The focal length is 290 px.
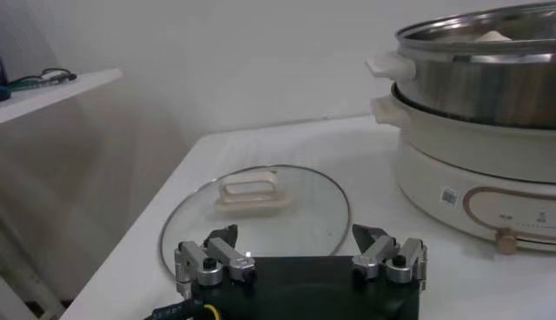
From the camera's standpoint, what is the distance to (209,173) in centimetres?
58.2

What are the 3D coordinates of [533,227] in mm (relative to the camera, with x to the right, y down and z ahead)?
(251, 64, 280)

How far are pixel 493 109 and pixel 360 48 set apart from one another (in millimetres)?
445

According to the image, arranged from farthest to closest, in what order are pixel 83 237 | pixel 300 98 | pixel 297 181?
pixel 83 237
pixel 300 98
pixel 297 181

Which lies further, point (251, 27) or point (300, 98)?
point (300, 98)

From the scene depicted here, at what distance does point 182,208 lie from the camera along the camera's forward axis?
0.48 meters

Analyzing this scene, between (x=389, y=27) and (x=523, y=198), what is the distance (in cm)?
48.0

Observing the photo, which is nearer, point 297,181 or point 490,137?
point 490,137

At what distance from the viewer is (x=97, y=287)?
360mm

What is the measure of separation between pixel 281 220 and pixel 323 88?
0.40m

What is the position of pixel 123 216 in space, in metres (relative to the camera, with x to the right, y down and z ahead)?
(-0.527, 0.179, 0.952)

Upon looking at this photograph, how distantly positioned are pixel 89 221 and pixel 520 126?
1159mm

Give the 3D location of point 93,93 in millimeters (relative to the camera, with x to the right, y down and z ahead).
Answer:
(-497, -183, 749)

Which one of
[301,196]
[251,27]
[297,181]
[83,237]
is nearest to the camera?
[301,196]

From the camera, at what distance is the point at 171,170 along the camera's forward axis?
2.787 feet

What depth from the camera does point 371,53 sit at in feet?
2.13

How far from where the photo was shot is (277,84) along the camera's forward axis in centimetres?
70.3

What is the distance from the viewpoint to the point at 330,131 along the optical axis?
26.23 inches

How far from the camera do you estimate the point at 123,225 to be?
97.2 cm

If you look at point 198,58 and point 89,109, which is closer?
point 198,58

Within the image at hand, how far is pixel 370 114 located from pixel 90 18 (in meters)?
0.71

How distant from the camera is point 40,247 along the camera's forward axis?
1058 millimetres

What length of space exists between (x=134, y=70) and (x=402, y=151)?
0.66 m
